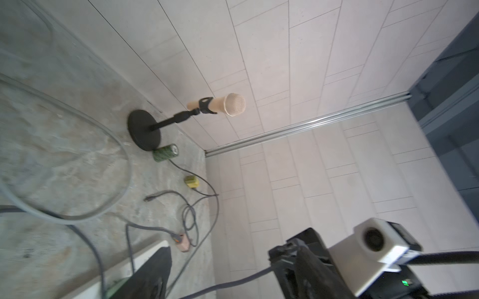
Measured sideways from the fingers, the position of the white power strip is 21.0 centimetres left.
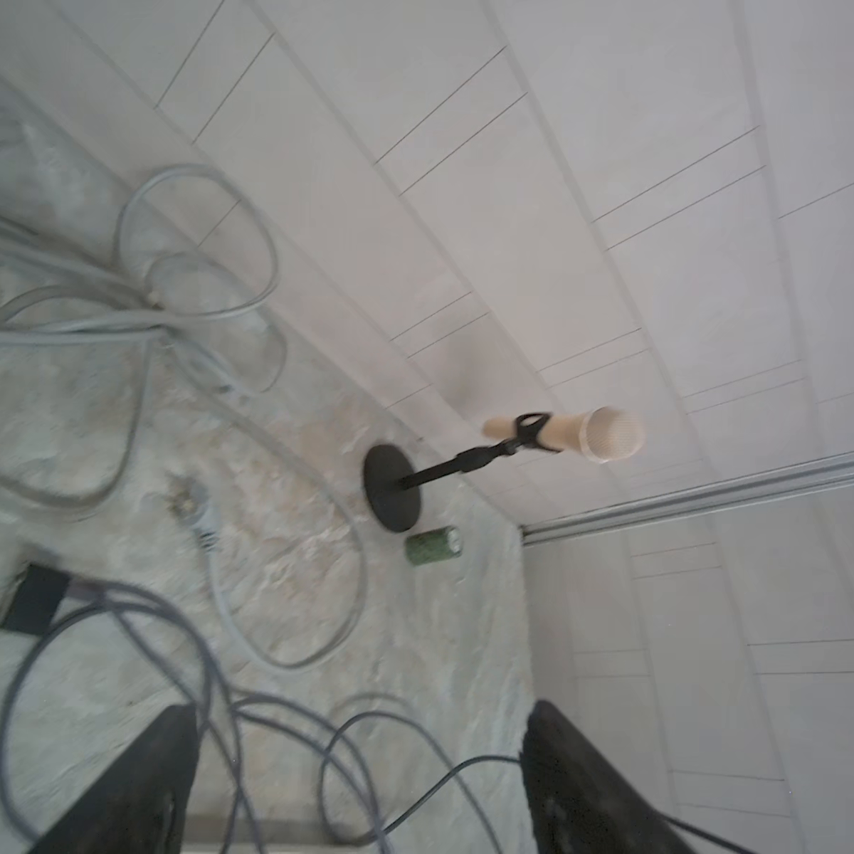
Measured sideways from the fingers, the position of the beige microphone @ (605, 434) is 22.1 centimetres right.
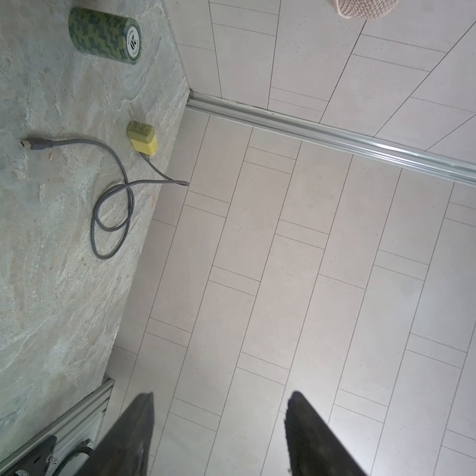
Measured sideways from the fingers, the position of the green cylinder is 12.0 centimetres left.
